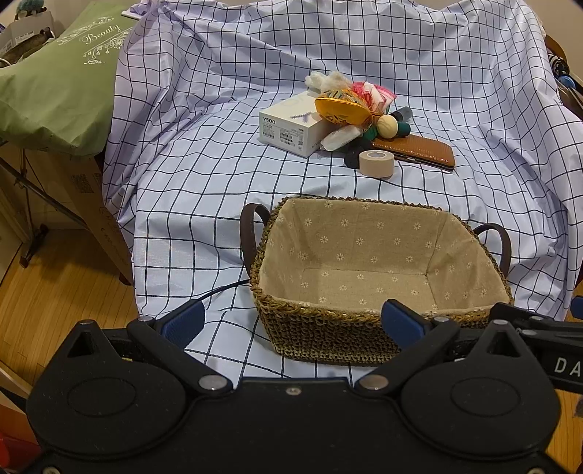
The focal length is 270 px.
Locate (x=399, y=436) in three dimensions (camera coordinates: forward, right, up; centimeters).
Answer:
(4.0, 2.1, -4.0)

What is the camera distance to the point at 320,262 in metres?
0.358

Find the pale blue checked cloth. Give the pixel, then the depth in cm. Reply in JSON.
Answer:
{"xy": [219, 164], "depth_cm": 40.1}

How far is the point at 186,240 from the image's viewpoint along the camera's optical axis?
34.9 centimetres

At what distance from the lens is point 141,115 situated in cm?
39.3

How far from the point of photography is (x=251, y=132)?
0.462 meters

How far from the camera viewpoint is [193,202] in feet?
1.162

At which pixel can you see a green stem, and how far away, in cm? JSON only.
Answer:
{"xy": [403, 129], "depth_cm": 39.3}

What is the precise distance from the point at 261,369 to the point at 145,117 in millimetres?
448

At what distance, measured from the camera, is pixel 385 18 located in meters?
0.442

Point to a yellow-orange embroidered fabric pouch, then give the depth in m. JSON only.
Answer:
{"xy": [342, 107], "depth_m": 0.339}

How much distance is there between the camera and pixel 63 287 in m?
0.906

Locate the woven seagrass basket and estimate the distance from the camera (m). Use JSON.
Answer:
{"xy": [329, 329], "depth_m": 0.195}

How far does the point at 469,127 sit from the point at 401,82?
0.628ft

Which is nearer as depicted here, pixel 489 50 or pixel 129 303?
pixel 489 50

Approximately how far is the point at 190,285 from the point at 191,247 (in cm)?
5.2

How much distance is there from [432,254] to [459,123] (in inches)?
15.22

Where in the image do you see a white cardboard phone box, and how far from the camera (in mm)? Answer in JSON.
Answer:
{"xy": [288, 129], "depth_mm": 384}

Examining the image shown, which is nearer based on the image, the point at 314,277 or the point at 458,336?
the point at 458,336

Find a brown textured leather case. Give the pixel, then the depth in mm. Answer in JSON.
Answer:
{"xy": [417, 150], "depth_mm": 386}

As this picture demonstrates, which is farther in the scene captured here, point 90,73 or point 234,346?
point 90,73

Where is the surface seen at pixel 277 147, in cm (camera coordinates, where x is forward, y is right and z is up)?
(42.1, -2.2, 14.4)

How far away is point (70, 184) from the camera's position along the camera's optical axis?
0.502 m
